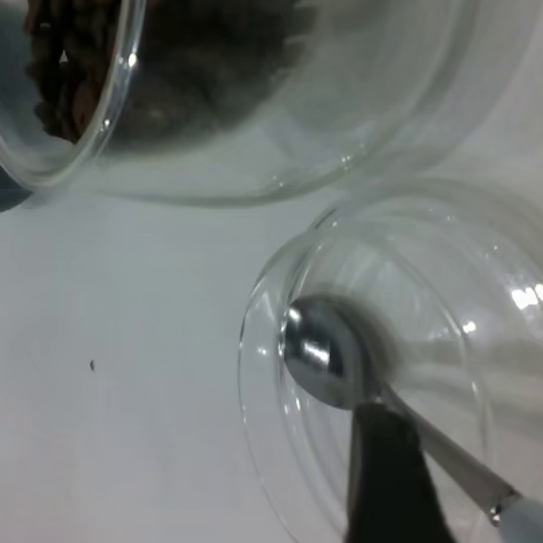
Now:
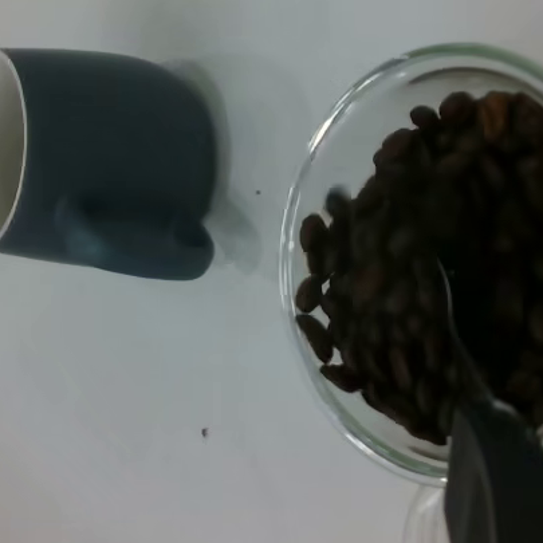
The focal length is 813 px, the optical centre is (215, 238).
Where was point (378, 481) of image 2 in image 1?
[223, 344]
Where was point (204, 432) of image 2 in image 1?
[92, 365]
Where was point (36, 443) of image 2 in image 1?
out of view
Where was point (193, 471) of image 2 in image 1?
[90, 412]
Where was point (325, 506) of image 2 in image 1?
[188, 393]
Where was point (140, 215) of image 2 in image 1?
out of view
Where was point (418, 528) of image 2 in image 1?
[261, 378]
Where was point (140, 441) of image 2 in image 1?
[48, 403]
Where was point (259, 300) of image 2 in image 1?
[108, 206]
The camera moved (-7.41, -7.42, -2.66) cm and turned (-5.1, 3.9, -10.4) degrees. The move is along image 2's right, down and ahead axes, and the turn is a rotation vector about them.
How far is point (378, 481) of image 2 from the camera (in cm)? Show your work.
Same point in image 1: (223, 344)
Lens distortion: small
Corrected for the turn = (223, 344) rotated by (5.1, -3.9, 10.4) degrees = (155, 266)
Parallax in x = 155 − 378 = -223 px
Pixels from centre = 155 − 215 = -60 px
Depth = (focal length × move right − pixels from centre × move ahead) / parallax = (813 × (-7.41) − (-60) × (-2.66)) / (-223) = (-6024.33 − 159.6) / (-223) = -6183.93 / (-223) = 27.7 cm
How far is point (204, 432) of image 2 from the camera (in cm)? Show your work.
Same point in image 1: (92, 365)
Lens distortion: small
Corrected for the turn = (92, 365) rotated by (5.1, -3.9, 10.4) degrees = (22, 264)
Parallax in x = 22 − 204 = -182 px
Pixels from centre = 22 − 215 = -193 px
Depth = (focal length × move right − pixels from centre × move ahead) / parallax = (813 × (-7.41) − (-193) × (-2.66)) / (-182) = (-6024.33 − 513.38) / (-182) = -6537.71 / (-182) = 35.9 cm
